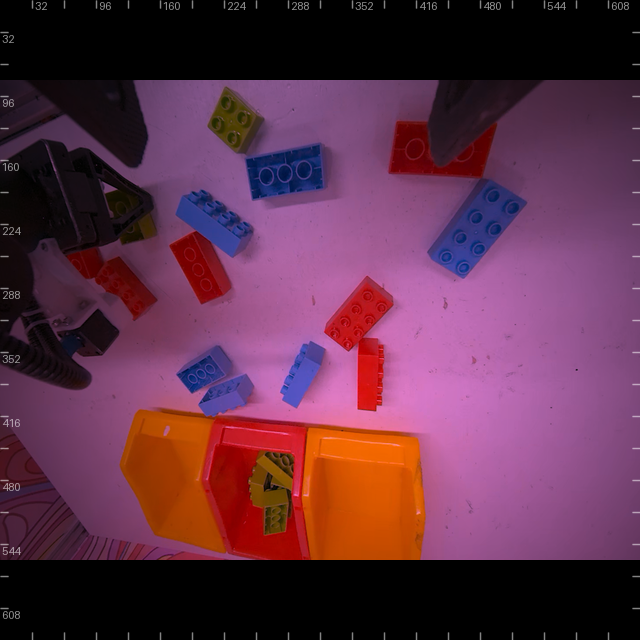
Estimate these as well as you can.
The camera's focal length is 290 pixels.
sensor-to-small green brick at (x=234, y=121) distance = 9.2 inches
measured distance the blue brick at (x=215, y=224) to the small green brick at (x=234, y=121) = 3.0 inches
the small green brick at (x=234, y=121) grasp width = 1.5 inches
